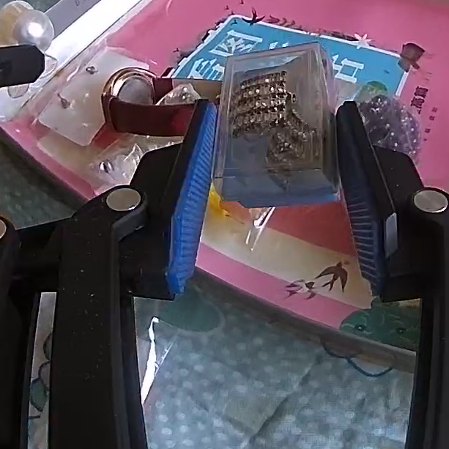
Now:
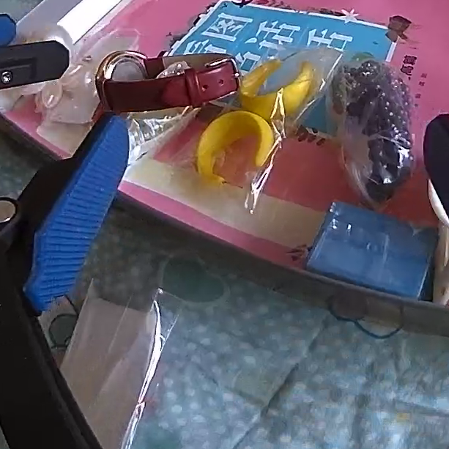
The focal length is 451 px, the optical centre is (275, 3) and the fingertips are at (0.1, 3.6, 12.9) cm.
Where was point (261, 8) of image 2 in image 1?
[272, 27]
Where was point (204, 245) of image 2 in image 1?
[202, 274]
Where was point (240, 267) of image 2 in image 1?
[236, 298]
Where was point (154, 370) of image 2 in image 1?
[146, 393]
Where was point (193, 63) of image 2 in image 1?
[200, 88]
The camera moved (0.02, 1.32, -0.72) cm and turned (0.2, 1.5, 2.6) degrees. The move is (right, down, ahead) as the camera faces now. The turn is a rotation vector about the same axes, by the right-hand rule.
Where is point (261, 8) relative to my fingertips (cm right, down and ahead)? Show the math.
Match in image 1: (272, 27)
Lens distortion: small
Corrected for the turn = (272, 27) rotated by (-0.2, -1.5, -2.6) degrees = (261, 29)
Disparity in y = 29 - 8 = 21 px
Pixels from centre = 29 - 3 = 26 px
Depth = (focal length · move down - pixels from centre · move ahead) / disparity = (451 · 1.32 - 26 · (-0.72)) / 21 = (595.32 - (-18.72)) / 21 = 614.04 / 21 = 29.2 cm
Right of the camera = (x - centre x) · depth / focal length = (261 - 275) · 29.2 / 451 = -0.9 cm
Down from the camera = (y - centre y) · depth / focal length = (8 - 3) · 29.2 / 451 = 0.3 cm
From the fingertips = (right, down, depth) - fingertips = (-0.9, 0.3, 29.2) - (0.1, 3.6, 12.9) = (-1.0, -3.3, 16.3) cm
Is that point where the fingertips would close? no
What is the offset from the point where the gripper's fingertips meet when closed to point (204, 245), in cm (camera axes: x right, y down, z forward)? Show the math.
Match in image 1: (202, 274)
Lens distortion: too large to triangulate
Estimated depth ≈ 14.9 cm
Right of the camera ≈ -2.7 cm
Down from the camera ≈ 9.0 cm
From the fingertips = (right, down, depth) - fingertips = (-2.7, 9.0, 14.9) - (0.1, 3.6, 12.9) = (-2.8, 5.4, 2.0) cm
Is that point where the fingertips would close? no
